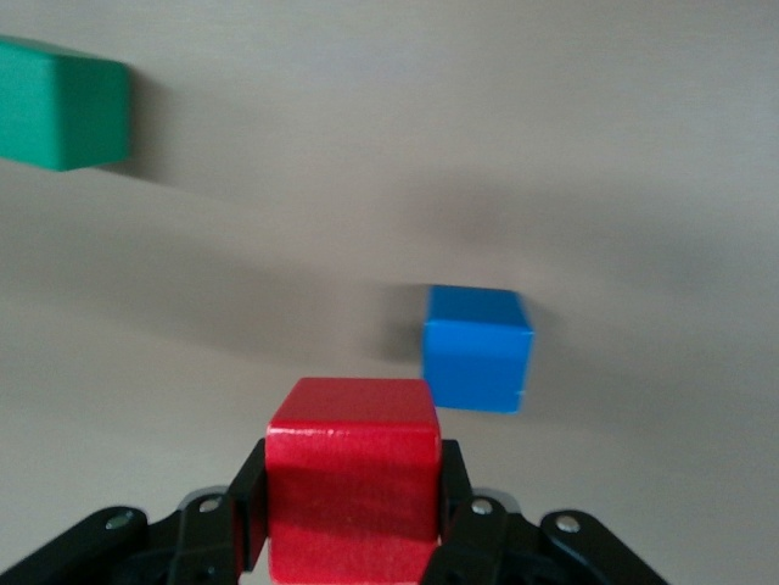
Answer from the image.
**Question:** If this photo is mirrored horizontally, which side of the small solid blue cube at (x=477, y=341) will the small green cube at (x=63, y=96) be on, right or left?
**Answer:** right

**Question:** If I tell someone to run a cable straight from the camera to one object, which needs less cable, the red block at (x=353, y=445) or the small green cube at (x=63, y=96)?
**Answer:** the red block

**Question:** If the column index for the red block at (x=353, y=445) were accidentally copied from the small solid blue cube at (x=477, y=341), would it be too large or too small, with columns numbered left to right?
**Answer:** too large

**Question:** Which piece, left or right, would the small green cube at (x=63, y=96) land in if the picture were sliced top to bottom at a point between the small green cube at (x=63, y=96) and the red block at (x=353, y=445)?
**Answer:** left

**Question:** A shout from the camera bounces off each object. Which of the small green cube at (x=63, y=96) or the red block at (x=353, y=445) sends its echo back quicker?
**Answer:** the red block

